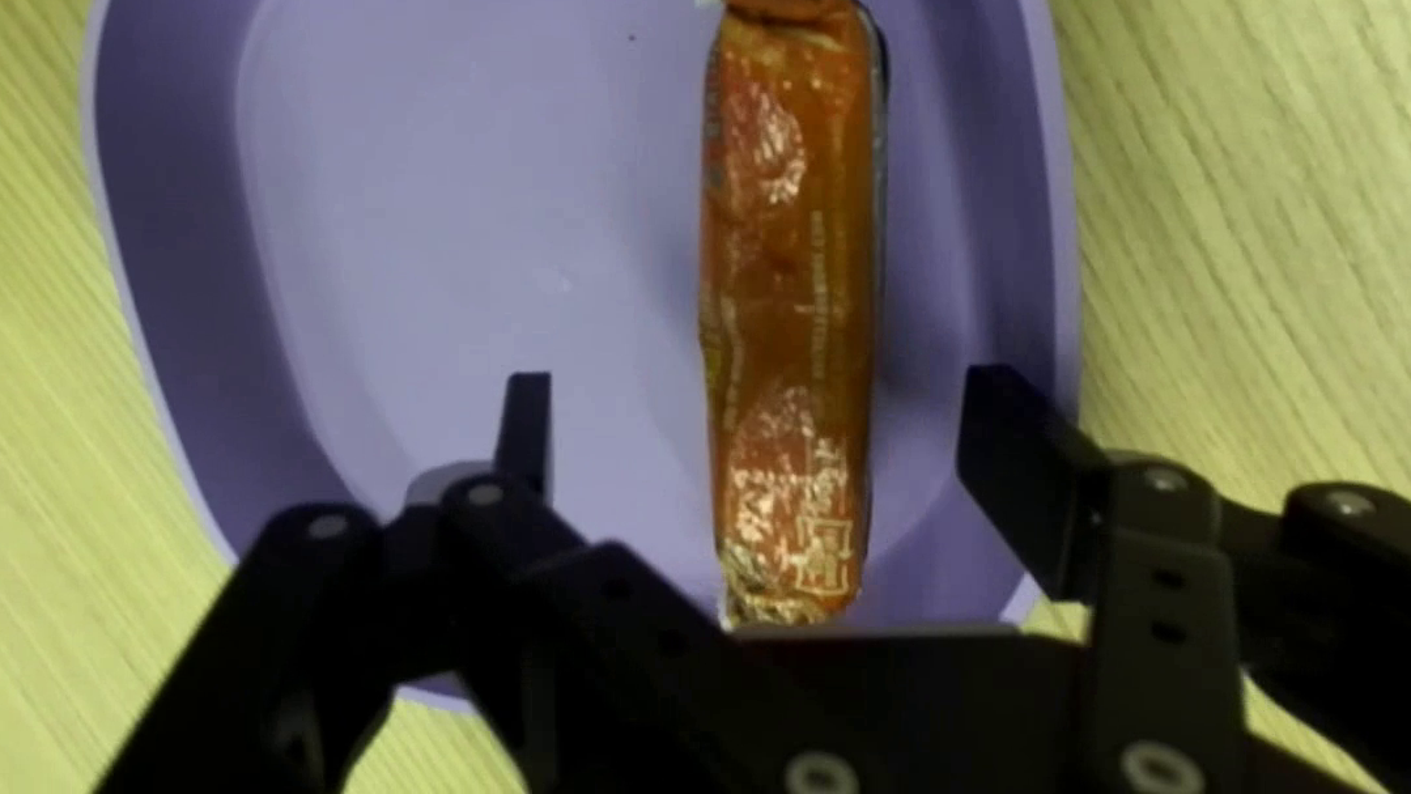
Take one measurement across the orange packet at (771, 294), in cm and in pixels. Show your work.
Real size ≈ 3.0 cm
Edges: (700, 294), (876, 295)
Size in the image = sqrt((876 - 700)^2 + (295 - 294)^2) = 176 px
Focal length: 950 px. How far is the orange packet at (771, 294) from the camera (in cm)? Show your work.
Distance = focal length * real size / size in the image = 950 * 3.0 / 176 = 16.2 cm
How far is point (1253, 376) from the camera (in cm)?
16.7
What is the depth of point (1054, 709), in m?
0.084
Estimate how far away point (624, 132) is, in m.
0.187
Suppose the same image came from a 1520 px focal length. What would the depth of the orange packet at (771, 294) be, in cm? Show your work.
Distance = focal length * real size / size in the image = 1520 * 3.0 / 176 = 25.9 cm
